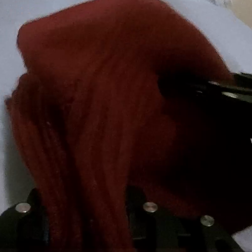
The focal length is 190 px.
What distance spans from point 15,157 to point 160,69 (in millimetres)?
167

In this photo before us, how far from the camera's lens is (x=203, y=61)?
0.443 feet

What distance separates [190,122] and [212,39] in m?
0.50

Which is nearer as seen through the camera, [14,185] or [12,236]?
[12,236]

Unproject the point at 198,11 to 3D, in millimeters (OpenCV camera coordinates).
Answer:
(304, -432, 624)

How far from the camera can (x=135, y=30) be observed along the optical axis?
0.12 meters

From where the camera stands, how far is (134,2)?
0.12 m

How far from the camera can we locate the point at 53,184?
0.09m

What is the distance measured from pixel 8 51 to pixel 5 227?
297mm

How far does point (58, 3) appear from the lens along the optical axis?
0.39m

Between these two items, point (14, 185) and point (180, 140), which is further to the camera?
point (14, 185)

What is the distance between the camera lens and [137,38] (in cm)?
12.2

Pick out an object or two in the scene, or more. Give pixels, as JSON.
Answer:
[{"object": "dark red knitted garment", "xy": [110, 89]}]

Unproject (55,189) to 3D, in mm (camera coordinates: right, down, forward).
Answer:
(-32, 30, 84)

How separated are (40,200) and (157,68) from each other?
109 mm

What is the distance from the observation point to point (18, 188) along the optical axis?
0.543ft

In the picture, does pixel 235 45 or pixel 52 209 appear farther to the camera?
pixel 235 45

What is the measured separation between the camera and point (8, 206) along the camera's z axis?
0.15 metres
